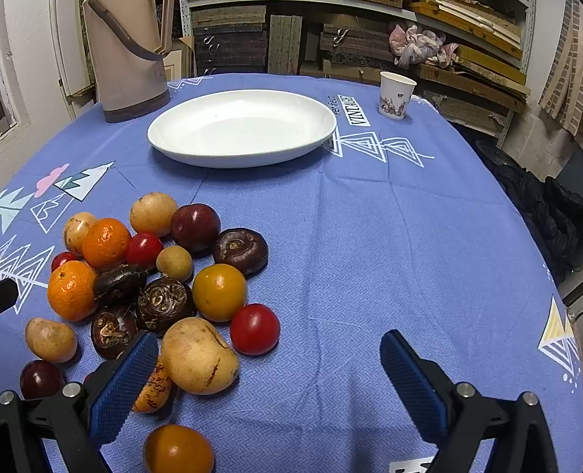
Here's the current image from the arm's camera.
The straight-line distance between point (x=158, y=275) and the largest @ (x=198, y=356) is 10 cm.
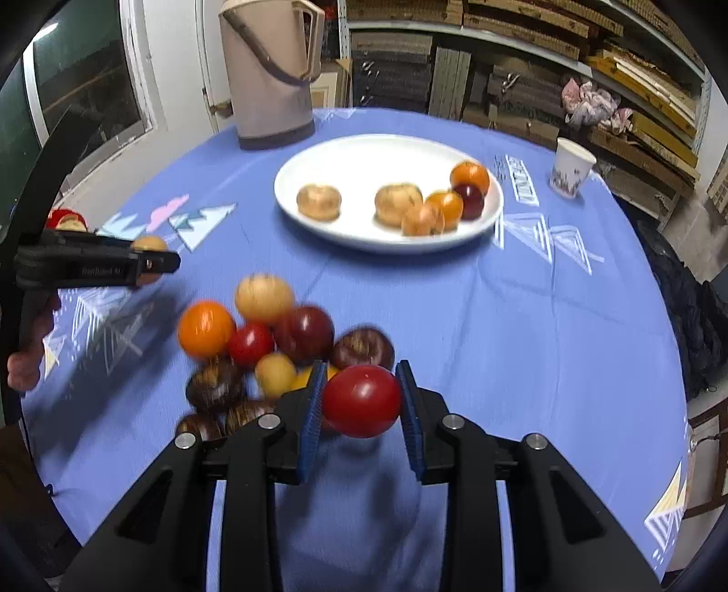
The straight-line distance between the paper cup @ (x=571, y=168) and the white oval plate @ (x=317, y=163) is 38 cm.
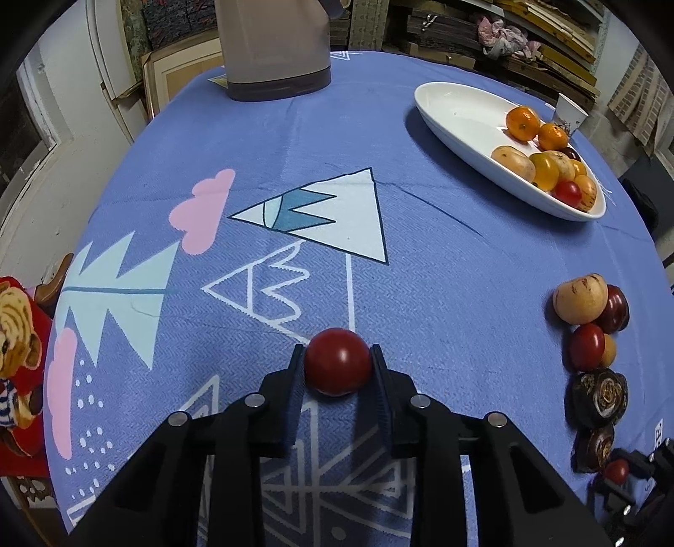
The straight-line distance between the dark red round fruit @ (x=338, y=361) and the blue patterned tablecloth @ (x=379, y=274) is 7 cm.
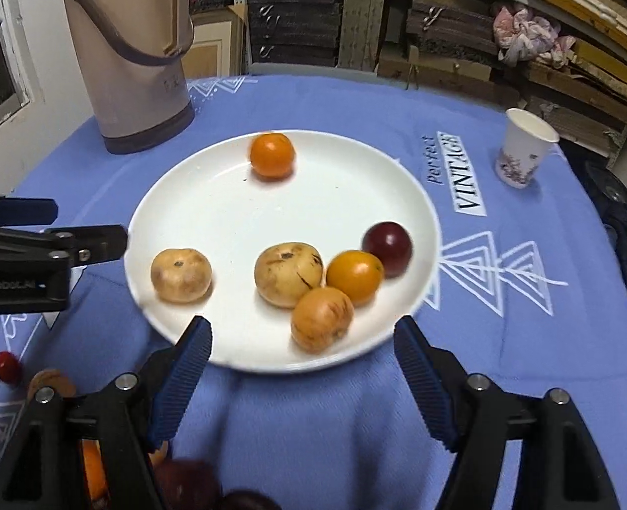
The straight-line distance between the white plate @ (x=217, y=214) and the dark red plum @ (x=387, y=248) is 16 cm.
